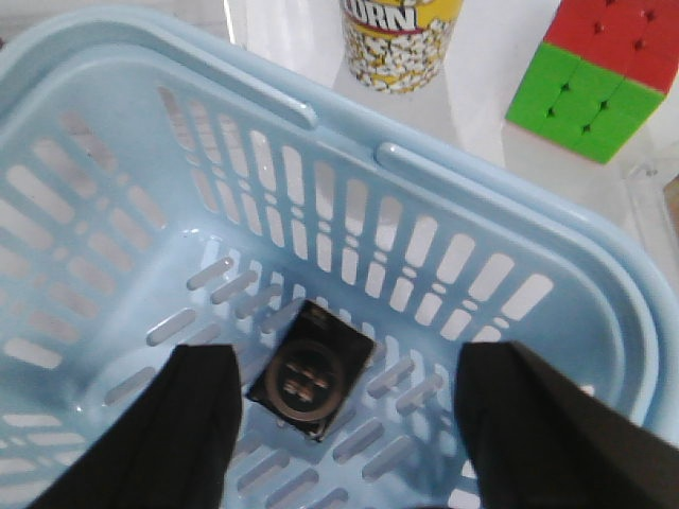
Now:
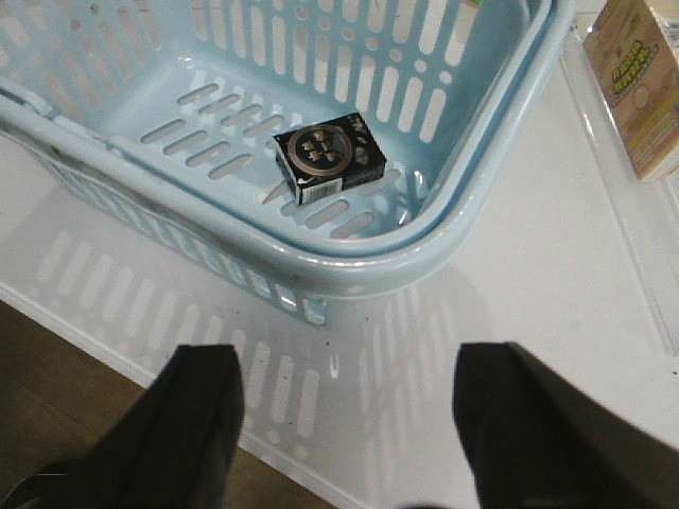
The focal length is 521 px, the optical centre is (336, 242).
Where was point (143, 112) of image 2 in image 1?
[148, 302]
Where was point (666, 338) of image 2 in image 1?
out of view
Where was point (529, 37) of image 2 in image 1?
hidden
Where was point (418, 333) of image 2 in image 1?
out of view
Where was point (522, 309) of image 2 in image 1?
out of view
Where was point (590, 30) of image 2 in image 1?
[674, 178]
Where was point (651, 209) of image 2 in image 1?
out of view
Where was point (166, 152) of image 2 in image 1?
hidden
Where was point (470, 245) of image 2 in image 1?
hidden
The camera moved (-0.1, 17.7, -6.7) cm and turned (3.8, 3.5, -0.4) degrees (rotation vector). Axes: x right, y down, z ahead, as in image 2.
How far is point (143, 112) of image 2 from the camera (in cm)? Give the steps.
In image 1: (148, 302)
Lens distortion: small
With the camera's turn undone = (148, 302) rotated by (-3.8, -3.5, 0.4) degrees = (109, 338)
Shift in y = 338 − 112 = 226 px
Pixels from centre = 338 − 242 = 96 px
Depth = (focal length × move down − pixels from centre × move ahead) / shift = (521 × 17.7 − 96 × (-6.7)) / 226 = (9221.7 − (-643.2)) / 226 = 9864.9 / 226 = 43.6 cm
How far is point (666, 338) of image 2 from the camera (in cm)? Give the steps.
In image 1: out of view, so can't triangulate
Depth ≈ 37.7 cm
